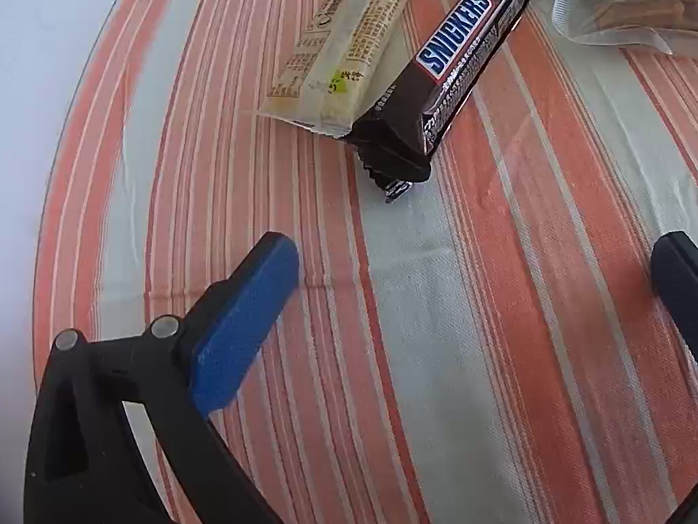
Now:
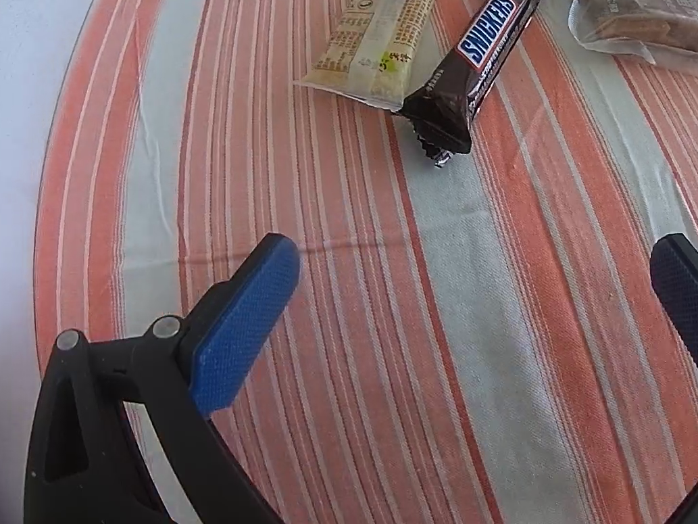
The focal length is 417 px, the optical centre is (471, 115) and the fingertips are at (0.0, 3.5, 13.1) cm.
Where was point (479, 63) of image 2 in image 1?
[440, 74]
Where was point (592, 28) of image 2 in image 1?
[587, 18]
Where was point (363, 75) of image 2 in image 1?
[312, 99]
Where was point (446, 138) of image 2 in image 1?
[404, 164]
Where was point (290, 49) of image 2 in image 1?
[258, 78]
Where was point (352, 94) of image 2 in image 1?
[301, 121]
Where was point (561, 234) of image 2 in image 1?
[545, 274]
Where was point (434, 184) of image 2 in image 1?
[391, 218]
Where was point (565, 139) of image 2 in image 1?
[556, 154]
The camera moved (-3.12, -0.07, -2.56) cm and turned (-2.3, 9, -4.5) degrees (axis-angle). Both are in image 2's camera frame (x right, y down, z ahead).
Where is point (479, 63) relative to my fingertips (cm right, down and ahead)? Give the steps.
Match in image 1: (440, 74)
Lens distortion: small
Corrected for the turn = (440, 74) rotated by (2.3, -9, 4.5) degrees = (377, 51)
Disparity in x = 377 - 479 = -102 px
Pixels from centre = 377 - 471 = -94 px
Depth = (focal length * move right - pixels from centre * move ahead) / disparity = (417 * (-3.12) - (-94) * (-2.56)) / (-102) = (-1301.04 - 240.64) / (-102) = -1541.68 / (-102) = 15.1 cm
Right of the camera = (x - centre x) * depth / focal length = (479 - 471) * 15.1 / 417 = 0.3 cm
Down from the camera = (y - centre y) * depth / focal length = (63 - 115) * 15.1 / 417 = -1.9 cm
Offset = (right, down, depth) - fingertips = (0.3, -1.9, 15.1) - (0.0, 3.5, 13.1) = (0.3, -5.4, 2.0) cm
Would closing now pinch that exact spot? no
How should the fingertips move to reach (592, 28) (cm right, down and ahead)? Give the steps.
Match in image 1: (587, 18)
Lens distortion: small
Corrected for the turn = (587, 18) rotated by (2.3, -9, 4.5) degrees = (527, 10)
Disparity in x = 527 - 592 = -65 px
Pixels from centre = 527 - 471 = 56 px
Depth = (focal length * move right - pixels from centre * move ahead) / disparity = (417 * (-3.12) - 56 * (-2.56)) / (-65) = (-1301.04 - (-143.36)) / (-65) = -1157.68 / (-65) = 17.8 cm
Right of the camera ~ 5.4 cm
Down from the camera ~ -3.9 cm
Offset = (right, down, depth) - fingertips = (5.4, -3.9, 17.8) - (0.0, 3.5, 13.1) = (5.4, -7.4, 4.7) cm
Would closing now pinch that exact spot? no
